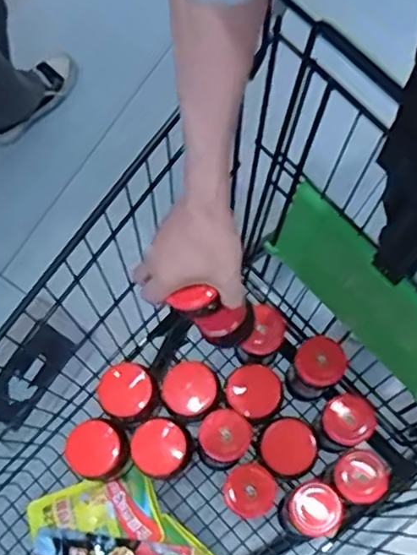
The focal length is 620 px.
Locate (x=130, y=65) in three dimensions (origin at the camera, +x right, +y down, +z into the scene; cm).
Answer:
(-20.7, -56.6, 173.0)

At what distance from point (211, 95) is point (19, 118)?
117.7cm

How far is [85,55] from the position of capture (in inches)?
65.94

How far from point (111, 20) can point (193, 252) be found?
133.5cm

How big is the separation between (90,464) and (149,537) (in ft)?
0.577

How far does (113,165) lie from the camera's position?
1.601 metres

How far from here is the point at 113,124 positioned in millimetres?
1583

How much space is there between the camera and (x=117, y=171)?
63.21 inches

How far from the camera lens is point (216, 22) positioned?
47.4 cm

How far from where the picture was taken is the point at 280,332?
79.9 cm

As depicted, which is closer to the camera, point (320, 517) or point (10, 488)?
point (320, 517)

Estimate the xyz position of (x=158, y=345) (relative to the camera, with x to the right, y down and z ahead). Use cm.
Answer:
(-8.3, 11.5, 103.2)

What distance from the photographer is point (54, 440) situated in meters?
0.917

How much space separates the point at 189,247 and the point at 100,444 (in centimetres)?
52.3

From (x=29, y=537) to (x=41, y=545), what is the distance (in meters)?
0.098

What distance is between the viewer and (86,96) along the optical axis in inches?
65.24

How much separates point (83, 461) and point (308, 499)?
0.378 metres

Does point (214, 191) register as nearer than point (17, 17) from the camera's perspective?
Yes

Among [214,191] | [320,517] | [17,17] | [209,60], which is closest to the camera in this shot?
[209,60]

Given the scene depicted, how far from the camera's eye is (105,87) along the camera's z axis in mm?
1703

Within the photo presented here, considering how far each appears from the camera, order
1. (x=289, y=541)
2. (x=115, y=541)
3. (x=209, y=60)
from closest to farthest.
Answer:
(x=209, y=60), (x=115, y=541), (x=289, y=541)

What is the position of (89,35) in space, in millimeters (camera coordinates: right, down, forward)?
(-306, -624, 1678)

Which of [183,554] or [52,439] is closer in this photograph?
[183,554]
